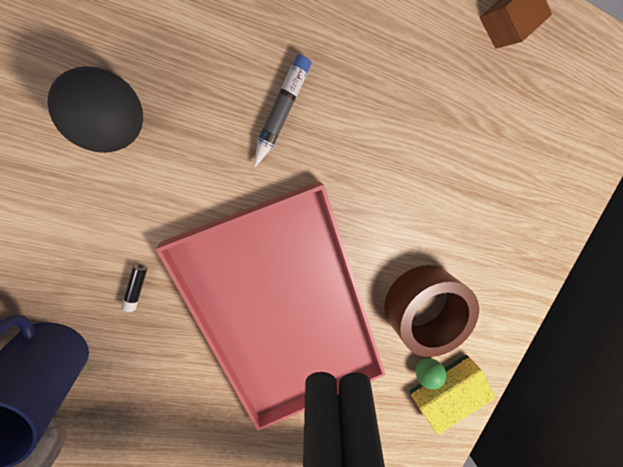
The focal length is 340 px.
**Question:** Estimate the depth separation of the tray at column 275, row 300 relative to the marker at column 282, row 105. Answer in inches.
**Answer:** 3.2 inches

**Question:** Estimate the depth separation of the mug at column 35, row 381 relative to the ball at column 95, row 109. Answer in inches.
**Answer:** 1.7 inches

**Question:** Estimate the depth separation of the spot at column 471, row 246 relative to the spot at column 533, row 25. Answer in inches.
**Answer:** 4.5 inches

**Question:** please estimate depth for the spot at column 242, row 287
Answer in inches.
**Answer:** 15.4 inches

**Question:** Is the spot at column 569, row 206 more than 23 inches from where the picture was taken?
**Answer:** no

